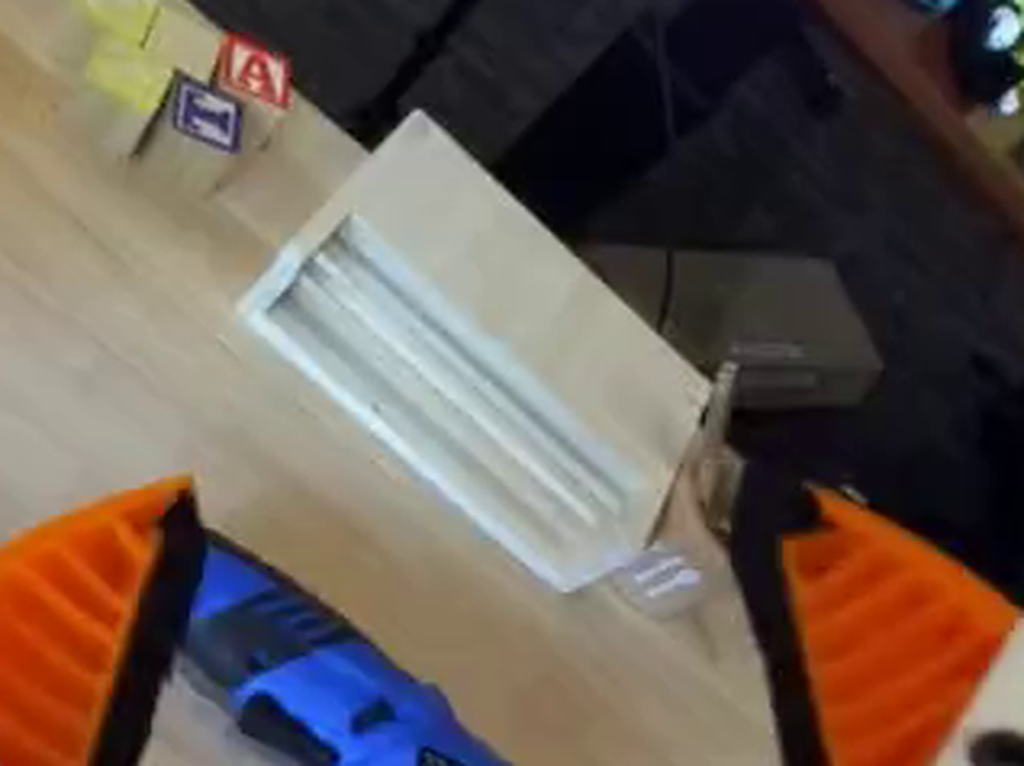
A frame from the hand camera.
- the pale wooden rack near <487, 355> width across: 12.1 centimetres
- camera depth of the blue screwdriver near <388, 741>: 38.2 centimetres
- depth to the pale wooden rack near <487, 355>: 47.7 centimetres
